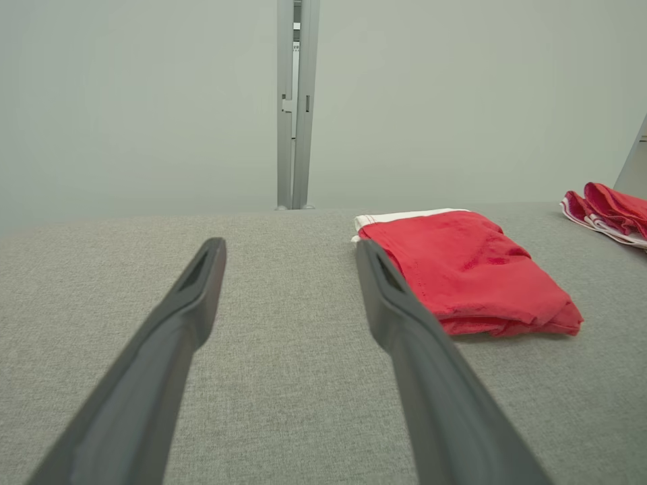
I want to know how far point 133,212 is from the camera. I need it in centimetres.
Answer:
About 73.6 centimetres.
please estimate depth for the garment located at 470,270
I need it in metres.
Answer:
About 0.324 metres.
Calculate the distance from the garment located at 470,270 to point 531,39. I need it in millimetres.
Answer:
About 733 millimetres.
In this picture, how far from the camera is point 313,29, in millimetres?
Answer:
About 646 millimetres.
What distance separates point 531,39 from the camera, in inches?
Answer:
About 30.1 inches.
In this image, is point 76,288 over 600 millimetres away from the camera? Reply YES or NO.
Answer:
NO.
